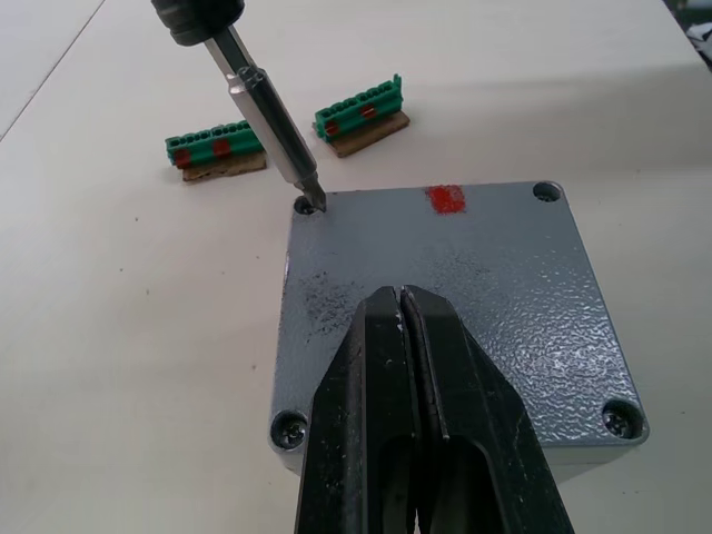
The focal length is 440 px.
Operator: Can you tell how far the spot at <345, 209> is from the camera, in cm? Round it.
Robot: 12 centimeters
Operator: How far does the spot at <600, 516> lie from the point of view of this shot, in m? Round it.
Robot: 0.11 meters
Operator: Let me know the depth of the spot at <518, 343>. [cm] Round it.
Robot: 9 centimeters
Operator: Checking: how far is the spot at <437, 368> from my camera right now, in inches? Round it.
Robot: 3 inches
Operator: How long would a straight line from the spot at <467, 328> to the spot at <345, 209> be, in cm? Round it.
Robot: 4 centimeters
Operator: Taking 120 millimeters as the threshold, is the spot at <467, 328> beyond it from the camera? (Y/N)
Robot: N
